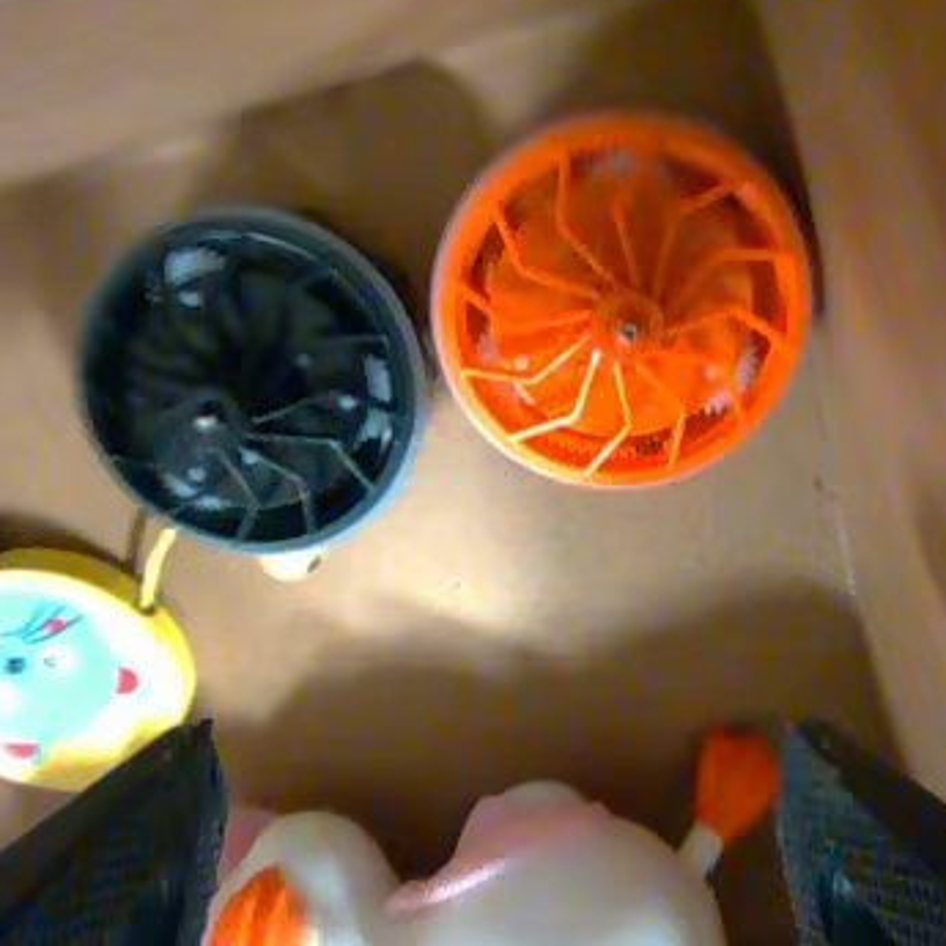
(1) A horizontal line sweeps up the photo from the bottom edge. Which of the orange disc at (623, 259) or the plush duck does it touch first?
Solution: the plush duck
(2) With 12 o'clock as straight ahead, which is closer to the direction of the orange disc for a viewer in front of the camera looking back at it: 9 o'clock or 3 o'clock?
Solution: 9 o'clock
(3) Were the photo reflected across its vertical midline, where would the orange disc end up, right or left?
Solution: left
